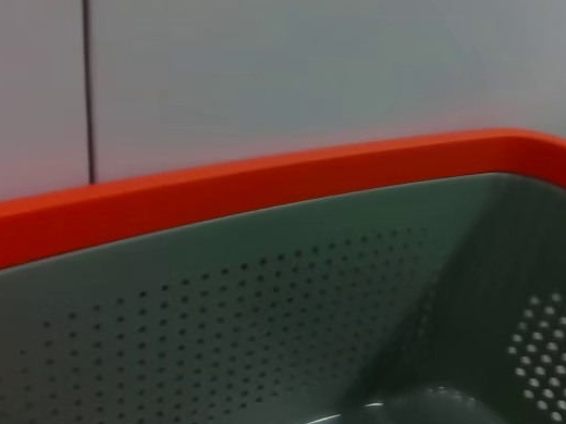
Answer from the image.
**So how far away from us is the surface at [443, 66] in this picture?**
Approx. 32.8 cm.

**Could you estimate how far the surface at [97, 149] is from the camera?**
Approx. 25.7 cm.

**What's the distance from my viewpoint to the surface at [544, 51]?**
Approx. 36.4 cm.

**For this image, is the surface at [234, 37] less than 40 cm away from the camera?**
Yes.

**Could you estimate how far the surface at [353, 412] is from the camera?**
Approx. 42.4 cm.

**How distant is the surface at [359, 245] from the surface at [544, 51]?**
Approx. 14.9 cm.

